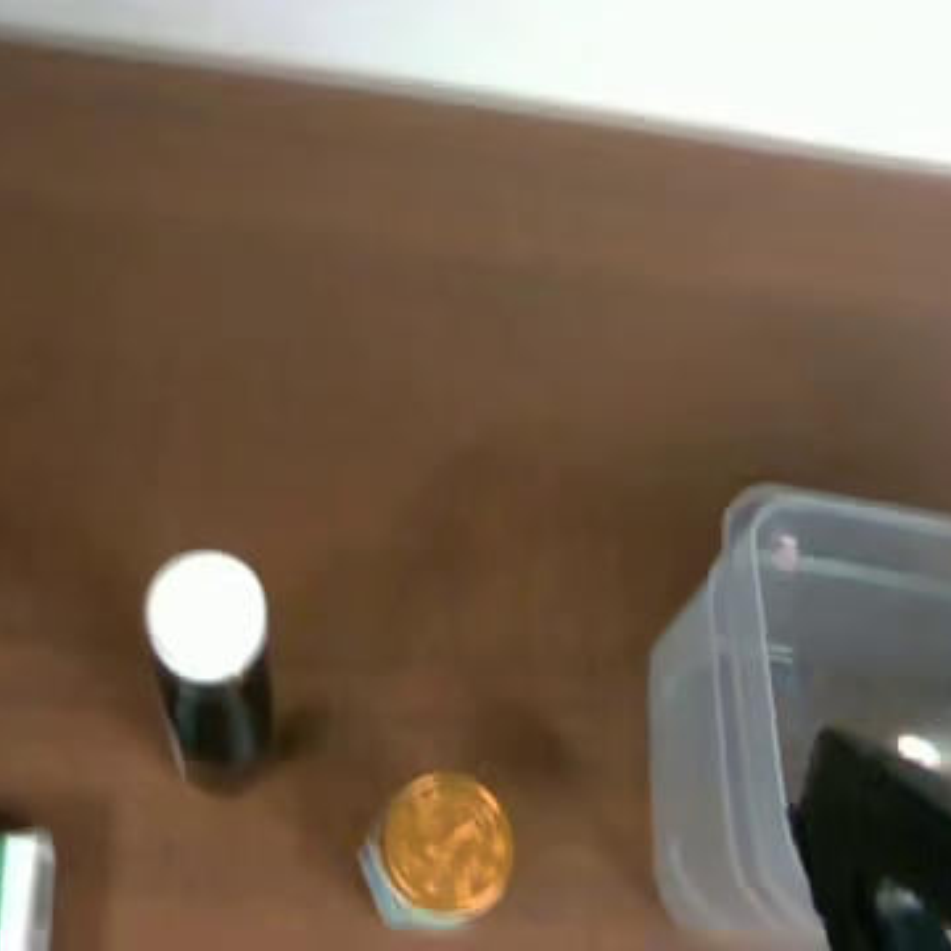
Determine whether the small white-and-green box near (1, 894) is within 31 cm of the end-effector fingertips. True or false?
true

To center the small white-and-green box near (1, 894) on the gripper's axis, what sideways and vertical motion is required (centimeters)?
11 cm left, 15 cm down

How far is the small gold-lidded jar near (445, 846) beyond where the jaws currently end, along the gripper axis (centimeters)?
11 cm

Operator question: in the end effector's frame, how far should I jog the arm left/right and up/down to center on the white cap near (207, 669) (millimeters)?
46 mm left, 66 mm down

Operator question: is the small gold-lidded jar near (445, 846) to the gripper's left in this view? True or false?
false

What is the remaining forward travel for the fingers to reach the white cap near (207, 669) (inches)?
4 in

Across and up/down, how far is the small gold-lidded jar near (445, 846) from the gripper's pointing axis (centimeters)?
2 cm right, 13 cm down

